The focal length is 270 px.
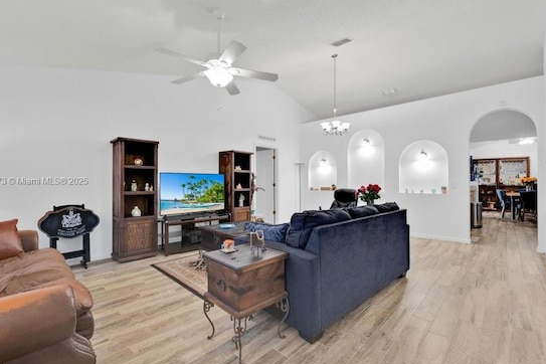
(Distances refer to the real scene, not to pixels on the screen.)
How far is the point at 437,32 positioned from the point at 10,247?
246 inches

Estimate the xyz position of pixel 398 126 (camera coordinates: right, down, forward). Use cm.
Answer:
(287, -127, 614)

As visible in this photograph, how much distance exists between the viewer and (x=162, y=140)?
17.0 feet

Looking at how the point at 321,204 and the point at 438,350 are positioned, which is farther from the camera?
the point at 321,204

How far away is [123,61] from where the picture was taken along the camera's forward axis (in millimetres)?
4260

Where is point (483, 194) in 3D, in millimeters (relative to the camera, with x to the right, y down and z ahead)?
(7968, 470, 10136)

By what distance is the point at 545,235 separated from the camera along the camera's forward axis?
4241 mm

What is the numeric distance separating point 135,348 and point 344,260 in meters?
1.77

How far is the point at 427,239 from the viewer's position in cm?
554

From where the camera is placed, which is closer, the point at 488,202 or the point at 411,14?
the point at 411,14

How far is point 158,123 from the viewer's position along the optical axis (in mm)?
5116

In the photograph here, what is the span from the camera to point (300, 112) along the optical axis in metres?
7.99

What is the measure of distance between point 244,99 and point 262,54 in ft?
5.49

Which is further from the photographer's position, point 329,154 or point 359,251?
point 329,154

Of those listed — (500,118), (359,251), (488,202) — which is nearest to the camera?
(359,251)

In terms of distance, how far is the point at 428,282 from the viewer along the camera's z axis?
3.25 metres

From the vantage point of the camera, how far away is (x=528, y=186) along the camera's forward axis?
27.8 feet

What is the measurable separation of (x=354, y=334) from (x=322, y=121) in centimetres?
618

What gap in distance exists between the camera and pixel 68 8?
286 centimetres

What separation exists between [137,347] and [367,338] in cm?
177

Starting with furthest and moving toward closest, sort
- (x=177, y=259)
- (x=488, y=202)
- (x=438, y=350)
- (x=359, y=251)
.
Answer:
(x=488, y=202)
(x=177, y=259)
(x=359, y=251)
(x=438, y=350)

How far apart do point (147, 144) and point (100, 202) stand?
1201 mm

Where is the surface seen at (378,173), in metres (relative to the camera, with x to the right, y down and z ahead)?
(2.63, -0.22, 6.74)
